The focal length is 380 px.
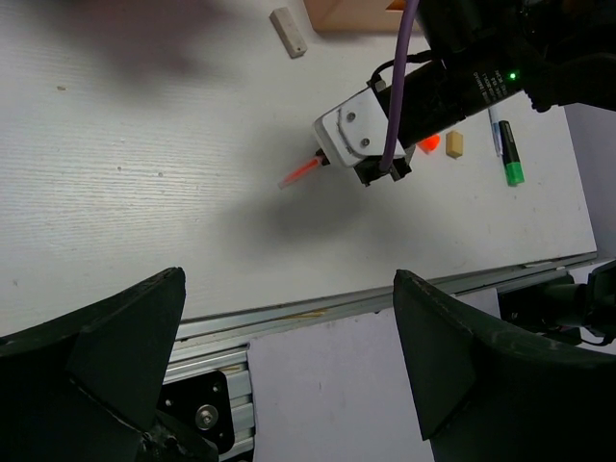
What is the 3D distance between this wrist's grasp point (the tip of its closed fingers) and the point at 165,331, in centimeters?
4.9

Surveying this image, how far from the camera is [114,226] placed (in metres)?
0.319

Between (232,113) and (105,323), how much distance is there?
33.5 centimetres

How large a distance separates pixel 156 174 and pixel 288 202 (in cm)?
13.5

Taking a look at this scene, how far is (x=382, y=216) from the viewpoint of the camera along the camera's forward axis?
0.464 metres

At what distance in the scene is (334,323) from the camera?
403mm

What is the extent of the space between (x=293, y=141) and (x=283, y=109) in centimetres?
3.8

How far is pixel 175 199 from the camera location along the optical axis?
1.141 feet

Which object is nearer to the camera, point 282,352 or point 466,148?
point 282,352

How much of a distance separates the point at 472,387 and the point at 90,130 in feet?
1.142

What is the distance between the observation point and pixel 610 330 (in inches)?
18.63

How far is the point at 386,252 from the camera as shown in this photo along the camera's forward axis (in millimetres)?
459

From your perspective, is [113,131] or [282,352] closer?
[113,131]

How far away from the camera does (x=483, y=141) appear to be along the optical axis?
58.9cm

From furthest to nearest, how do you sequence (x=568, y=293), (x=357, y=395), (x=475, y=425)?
(x=568, y=293) > (x=357, y=395) > (x=475, y=425)

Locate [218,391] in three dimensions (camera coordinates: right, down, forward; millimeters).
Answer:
(-73, 139, 334)

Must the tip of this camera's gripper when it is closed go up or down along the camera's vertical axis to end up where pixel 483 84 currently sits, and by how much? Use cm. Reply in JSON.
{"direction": "up", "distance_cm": 12.1}

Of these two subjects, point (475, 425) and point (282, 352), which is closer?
point (475, 425)

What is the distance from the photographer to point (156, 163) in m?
0.345

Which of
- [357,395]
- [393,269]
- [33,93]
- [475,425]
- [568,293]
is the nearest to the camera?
[475,425]

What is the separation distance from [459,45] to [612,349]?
27.08 inches

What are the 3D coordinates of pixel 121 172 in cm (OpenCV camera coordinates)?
(-15.7, -5.4, 32.9)

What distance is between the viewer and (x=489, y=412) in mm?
72

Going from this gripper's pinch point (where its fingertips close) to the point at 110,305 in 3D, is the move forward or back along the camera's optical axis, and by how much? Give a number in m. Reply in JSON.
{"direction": "back", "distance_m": 0.048}

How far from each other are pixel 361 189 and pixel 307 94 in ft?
0.418

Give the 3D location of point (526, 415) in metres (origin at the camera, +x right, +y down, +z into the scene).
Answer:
(0.037, 0.029, 0.061)

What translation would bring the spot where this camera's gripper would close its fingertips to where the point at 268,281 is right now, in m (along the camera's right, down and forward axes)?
(-0.027, 0.030, 0.229)
